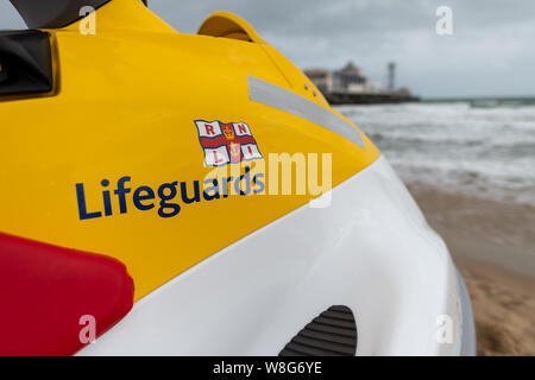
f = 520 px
depth reading for the grey strip on hull located at [301, 108] ... 96.5 cm
the rnli logo located at [226, 143] distance to camera ... 79.9 cm
depth reading for the black rubber grip located at [326, 335] ... 86.2 cm
deeper of pixel [214, 128] and pixel [12, 43] ... Pixel [214, 128]
depth at pixel [112, 207] ... 70.0 cm
line length the black rubber grip located at [326, 335] to the rnli logo located at [226, 143] ... 35.9 cm
